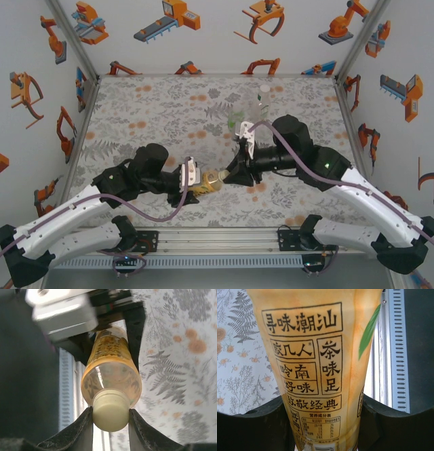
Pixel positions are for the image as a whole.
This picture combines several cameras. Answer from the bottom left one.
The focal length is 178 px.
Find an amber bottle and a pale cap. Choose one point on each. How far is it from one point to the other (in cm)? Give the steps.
Amber bottle: pixel (111, 372), depth ≈ 15.8 cm
Pale cap: pixel (110, 412), depth ≈ 13.2 cm
Offset across the image ≈ 3.3 cm
Depth offset = 15.8 - 13.2 = 2.6 cm
Total distance = sqrt(offset across the image^2 + depth offset^2) = sqrt(3.3^2 + 2.6^2) = 4.2 cm
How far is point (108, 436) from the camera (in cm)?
43.7
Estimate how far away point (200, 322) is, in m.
0.49
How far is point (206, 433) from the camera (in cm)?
39.9
